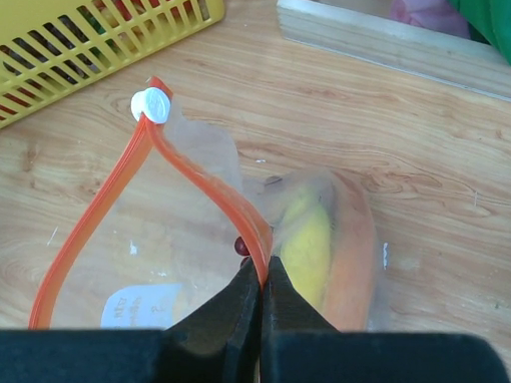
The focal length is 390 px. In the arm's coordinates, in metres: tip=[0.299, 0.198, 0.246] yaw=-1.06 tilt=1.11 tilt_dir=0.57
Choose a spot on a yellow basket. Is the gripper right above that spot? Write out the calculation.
Yellow basket: pixel (45, 36)
Where the gripper would land: (264, 266)
Gap right in the image ≈ -0.221 m
Gap up in the image ≈ 0.221 m
Image right, in the arm's axes = (cos(yaw), sin(yaw)) = (cos(-1.06), sin(-1.06)) = (0.489, -0.872)
Image up, in the arm's axes = (-sin(yaw), cos(yaw)) = (0.872, 0.489)
Move = gap right × image right + gap up × image up = -0.221 × (0.489, -0.872) + 0.221 × (0.872, 0.489) = (0.085, 0.301) m
New position = tip + move = (0.299, 0.198) + (0.085, 0.301) = (0.384, 0.499) m
Length of the move = √(0.085² + 0.301²) = 0.313 m
Lined up (within 0.02 m)? 0.313 ≥ 0.02, so no
